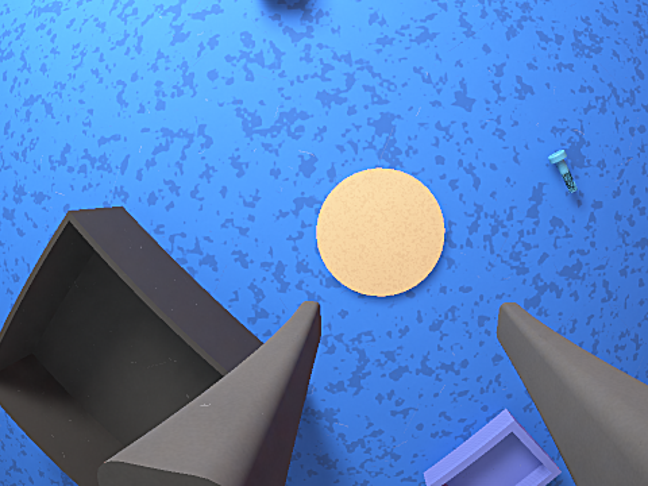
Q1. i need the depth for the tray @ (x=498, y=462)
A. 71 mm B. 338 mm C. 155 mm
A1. B

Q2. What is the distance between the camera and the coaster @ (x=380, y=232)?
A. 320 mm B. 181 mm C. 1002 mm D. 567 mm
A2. A

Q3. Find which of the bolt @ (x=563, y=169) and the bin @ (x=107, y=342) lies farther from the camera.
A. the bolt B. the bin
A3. B

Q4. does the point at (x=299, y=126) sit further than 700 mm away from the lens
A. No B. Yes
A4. A

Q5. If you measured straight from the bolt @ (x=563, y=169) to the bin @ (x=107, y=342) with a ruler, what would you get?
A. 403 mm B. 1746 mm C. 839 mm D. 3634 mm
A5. A

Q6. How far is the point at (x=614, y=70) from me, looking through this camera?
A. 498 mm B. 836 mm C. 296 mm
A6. C

